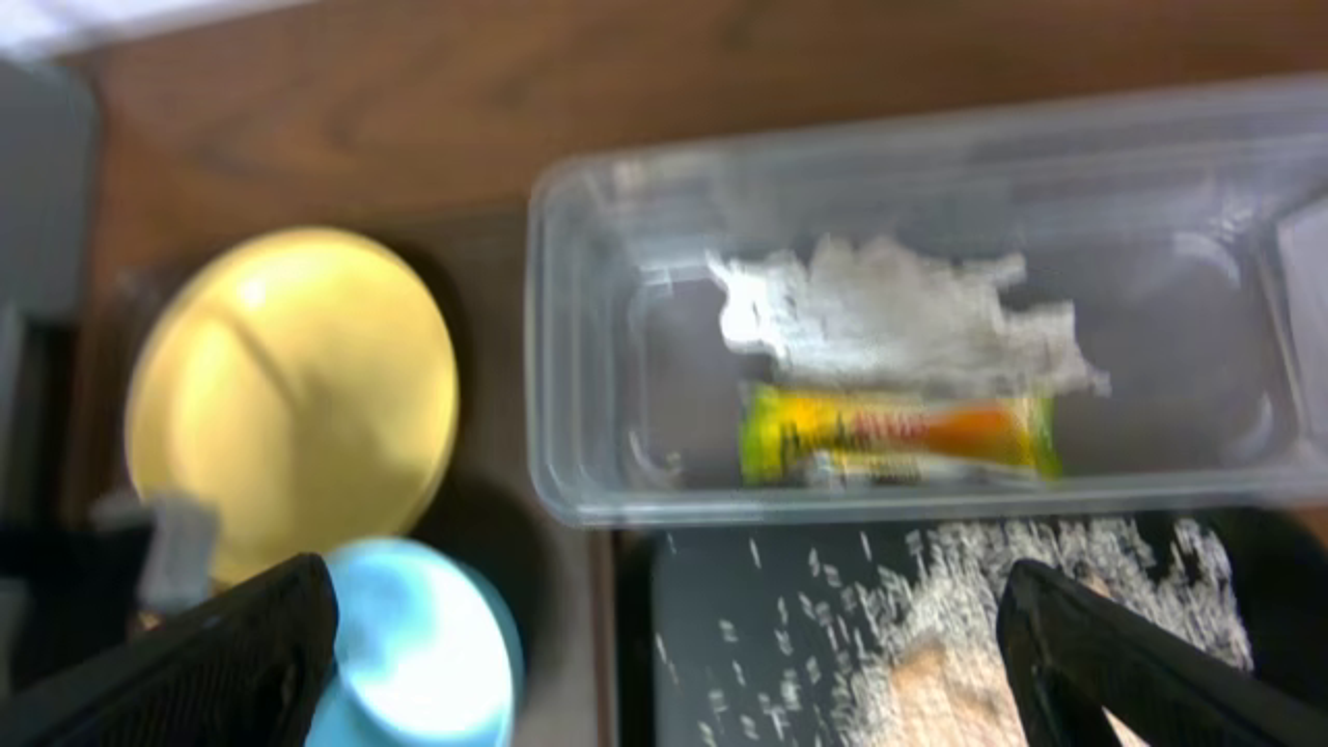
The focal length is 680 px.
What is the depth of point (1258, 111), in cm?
23.5
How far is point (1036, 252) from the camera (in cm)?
31.6
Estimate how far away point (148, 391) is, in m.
0.358
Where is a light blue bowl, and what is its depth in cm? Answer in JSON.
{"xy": [426, 685], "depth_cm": 31.6}
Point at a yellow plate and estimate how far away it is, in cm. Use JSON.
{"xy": [293, 418], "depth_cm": 36.2}
